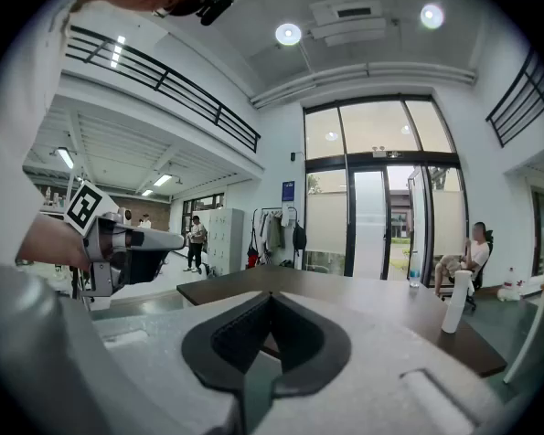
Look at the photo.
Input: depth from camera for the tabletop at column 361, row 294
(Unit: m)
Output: 0.576 m.
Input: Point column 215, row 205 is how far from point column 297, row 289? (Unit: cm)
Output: 449.9 cm.
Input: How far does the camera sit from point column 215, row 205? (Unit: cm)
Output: 457.6 cm.
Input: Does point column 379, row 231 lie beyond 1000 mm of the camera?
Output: Yes.
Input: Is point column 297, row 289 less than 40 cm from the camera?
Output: No.
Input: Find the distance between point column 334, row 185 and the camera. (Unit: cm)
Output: 279.4 cm.
